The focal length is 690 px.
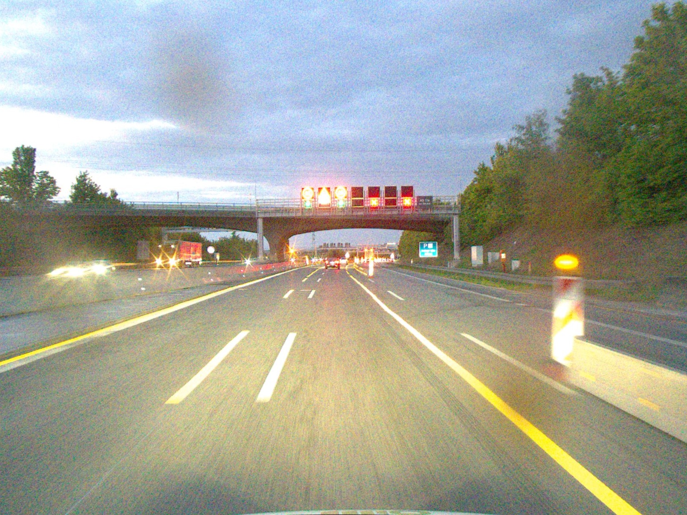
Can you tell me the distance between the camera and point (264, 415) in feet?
22.0

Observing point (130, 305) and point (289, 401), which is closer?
point (289, 401)

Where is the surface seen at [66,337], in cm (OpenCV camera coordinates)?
(-499, 138, 1248)

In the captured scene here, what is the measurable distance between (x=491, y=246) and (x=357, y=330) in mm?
60773

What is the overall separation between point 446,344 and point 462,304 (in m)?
11.3

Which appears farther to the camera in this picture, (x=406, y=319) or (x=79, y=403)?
(x=406, y=319)

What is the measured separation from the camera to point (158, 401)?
7.28 metres

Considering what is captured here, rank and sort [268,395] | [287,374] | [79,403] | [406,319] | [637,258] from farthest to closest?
[637,258] → [406,319] → [287,374] → [268,395] → [79,403]

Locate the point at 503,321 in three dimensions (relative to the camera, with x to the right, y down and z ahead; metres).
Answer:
(3.92, 1.48, 16.96)

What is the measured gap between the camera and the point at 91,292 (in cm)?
2090

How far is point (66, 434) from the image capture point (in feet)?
19.5

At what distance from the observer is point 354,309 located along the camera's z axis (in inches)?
801

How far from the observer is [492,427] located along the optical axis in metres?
6.36

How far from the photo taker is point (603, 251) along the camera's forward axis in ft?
127

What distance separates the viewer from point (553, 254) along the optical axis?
46.3 meters

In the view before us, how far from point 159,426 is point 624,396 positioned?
4575 mm

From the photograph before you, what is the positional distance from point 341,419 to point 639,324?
39.0ft

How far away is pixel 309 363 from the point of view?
32.9 ft

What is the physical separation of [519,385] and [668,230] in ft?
96.4

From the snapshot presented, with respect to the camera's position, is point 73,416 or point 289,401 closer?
point 73,416

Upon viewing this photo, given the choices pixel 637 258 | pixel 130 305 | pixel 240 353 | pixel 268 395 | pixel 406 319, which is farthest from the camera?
pixel 637 258

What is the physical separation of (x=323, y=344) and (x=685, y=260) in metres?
21.5

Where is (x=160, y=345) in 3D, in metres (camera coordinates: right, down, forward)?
(-3.13, 1.43, 11.85)
